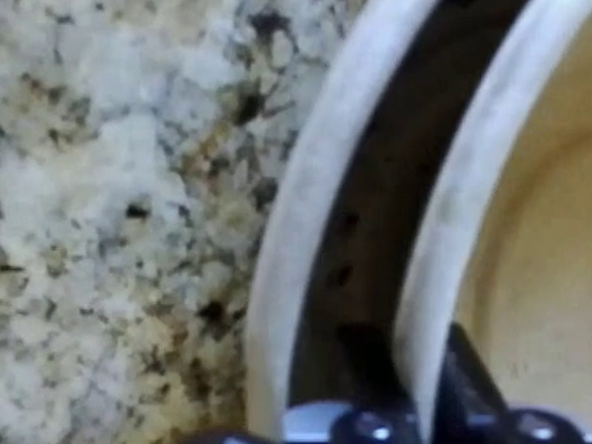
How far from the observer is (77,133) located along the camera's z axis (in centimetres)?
19.3

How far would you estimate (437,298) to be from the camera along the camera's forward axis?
0.14 metres

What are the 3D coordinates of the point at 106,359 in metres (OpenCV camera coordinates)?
(-0.042, 0.030, 0.209)

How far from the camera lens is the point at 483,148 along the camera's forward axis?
0.14 metres

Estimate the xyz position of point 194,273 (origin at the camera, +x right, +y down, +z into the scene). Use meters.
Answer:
(-0.023, 0.012, 0.214)

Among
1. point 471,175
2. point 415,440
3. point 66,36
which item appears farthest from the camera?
point 66,36

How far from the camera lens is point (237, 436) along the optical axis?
0.12m

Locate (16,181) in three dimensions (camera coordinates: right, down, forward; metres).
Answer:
(-0.055, -0.008, 0.189)

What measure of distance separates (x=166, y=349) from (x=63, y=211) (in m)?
0.04

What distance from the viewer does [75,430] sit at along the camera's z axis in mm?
210

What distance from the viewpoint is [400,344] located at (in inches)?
5.87

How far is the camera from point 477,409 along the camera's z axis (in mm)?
135

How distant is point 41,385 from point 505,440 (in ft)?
0.37

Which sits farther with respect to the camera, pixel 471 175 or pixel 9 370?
pixel 9 370

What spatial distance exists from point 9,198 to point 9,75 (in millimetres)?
24

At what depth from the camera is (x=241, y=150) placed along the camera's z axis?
212 millimetres

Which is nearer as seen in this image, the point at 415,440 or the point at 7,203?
the point at 415,440

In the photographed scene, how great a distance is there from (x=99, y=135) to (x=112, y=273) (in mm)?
30

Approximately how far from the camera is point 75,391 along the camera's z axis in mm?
208

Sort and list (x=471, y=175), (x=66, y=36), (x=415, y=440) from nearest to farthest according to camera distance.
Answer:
(x=415, y=440), (x=471, y=175), (x=66, y=36)

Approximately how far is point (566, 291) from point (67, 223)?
119 millimetres

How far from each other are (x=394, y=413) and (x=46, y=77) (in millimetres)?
100

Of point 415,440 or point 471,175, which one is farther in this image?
point 471,175
